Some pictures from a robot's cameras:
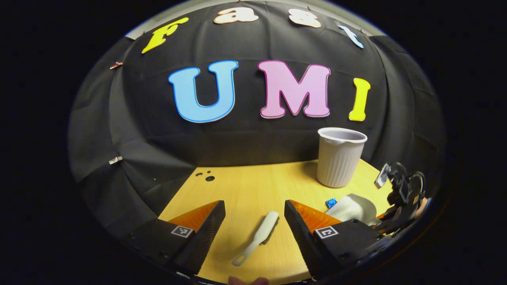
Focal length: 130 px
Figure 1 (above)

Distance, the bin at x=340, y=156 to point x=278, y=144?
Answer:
278 mm
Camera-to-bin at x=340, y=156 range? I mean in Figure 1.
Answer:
370 mm
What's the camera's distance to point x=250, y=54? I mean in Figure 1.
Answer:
363 mm
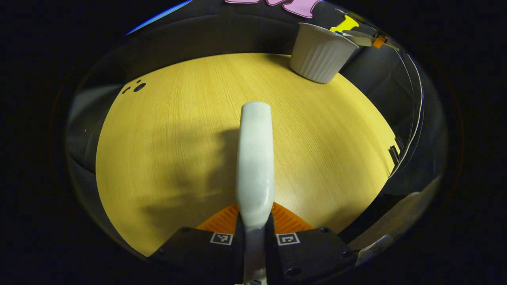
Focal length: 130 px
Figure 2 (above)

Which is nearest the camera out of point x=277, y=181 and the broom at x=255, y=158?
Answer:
the broom at x=255, y=158
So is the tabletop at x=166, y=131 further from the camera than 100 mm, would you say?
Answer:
yes
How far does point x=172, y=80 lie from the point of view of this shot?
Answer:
268 mm
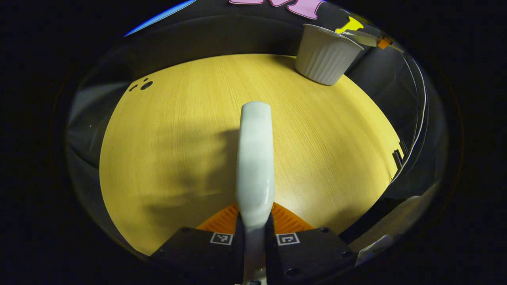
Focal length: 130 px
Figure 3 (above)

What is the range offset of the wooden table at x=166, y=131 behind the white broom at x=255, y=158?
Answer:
95 mm
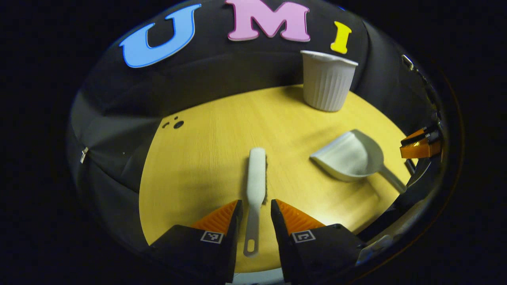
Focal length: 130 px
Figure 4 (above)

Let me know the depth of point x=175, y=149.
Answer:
369 mm
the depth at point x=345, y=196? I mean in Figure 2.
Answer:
196 mm
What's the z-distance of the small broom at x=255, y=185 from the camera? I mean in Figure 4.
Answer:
203 mm
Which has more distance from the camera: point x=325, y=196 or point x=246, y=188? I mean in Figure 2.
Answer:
point x=325, y=196
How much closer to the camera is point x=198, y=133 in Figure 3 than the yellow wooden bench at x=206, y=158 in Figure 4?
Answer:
122 mm
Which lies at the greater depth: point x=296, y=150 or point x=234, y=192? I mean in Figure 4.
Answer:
point x=296, y=150
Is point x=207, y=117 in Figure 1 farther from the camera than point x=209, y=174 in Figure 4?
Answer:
yes
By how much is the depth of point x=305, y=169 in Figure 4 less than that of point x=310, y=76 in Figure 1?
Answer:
113 mm
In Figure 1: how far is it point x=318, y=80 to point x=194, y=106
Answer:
523 mm
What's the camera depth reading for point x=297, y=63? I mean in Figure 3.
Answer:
343 mm
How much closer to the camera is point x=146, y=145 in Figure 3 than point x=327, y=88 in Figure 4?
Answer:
137 mm
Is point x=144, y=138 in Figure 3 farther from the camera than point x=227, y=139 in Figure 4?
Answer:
no
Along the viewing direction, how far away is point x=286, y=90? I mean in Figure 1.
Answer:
433 mm
